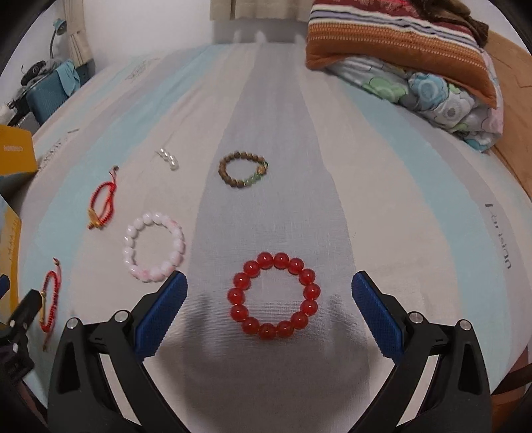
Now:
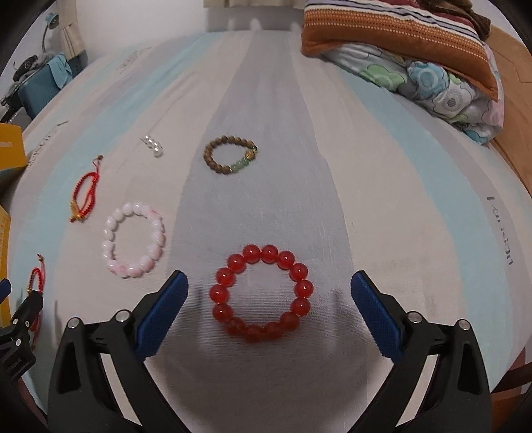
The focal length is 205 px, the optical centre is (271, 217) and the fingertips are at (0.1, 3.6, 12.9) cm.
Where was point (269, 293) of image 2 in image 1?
[281, 295]
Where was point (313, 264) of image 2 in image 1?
[320, 270]
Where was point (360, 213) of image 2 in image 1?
[362, 222]
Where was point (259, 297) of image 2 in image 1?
[272, 299]
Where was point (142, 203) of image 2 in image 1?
[162, 213]
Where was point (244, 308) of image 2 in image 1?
[258, 308]
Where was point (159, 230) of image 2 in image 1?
[180, 239]
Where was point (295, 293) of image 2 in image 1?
[304, 296]
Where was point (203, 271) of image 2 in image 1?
[222, 276]
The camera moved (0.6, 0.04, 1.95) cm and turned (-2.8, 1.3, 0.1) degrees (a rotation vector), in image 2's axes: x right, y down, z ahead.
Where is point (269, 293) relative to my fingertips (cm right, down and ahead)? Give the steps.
In image 1: (281, 295)
Lens distortion: small
Corrected for the turn = (281, 295) rotated by (2.8, -1.3, -0.1) degrees = (276, 284)
Parallax in y = 284 - 293 = -9 px, too small to triangulate
Estimated depth ≈ 14.4 cm
Right of the camera ≈ -0.2 cm
Down from the camera ≈ 5.6 cm
From the fingertips = (right, down, depth) - fingertips = (-0.2, 5.6, 14.4) - (0.1, 3.6, 12.9) = (-0.3, 2.0, 1.5) cm
If I closed now, would that point be between the fingertips? no
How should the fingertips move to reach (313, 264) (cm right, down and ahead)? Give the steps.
In image 1: (320, 270)
Lens distortion: small
Corrected for the turn = (320, 270) rotated by (2.8, -1.3, -0.1) degrees = (315, 259)
Parallax in y = 259 - 264 = -5 px, too small to triangulate
Estimated depth ≈ 15.7 cm
Right of the camera = (x - centre x) * depth / focal length = (313 - 271) * 15.7 / 205 = 3.2 cm
Down from the camera = (y - centre y) * depth / focal length = (264 - 217) * 15.7 / 205 = 3.6 cm
From the fingertips = (right, down, depth) - fingertips = (3.2, 3.6, 15.7) - (0.1, 3.6, 12.9) = (3.1, 0.0, 2.8) cm
If I closed now, would that point be between the fingertips? no
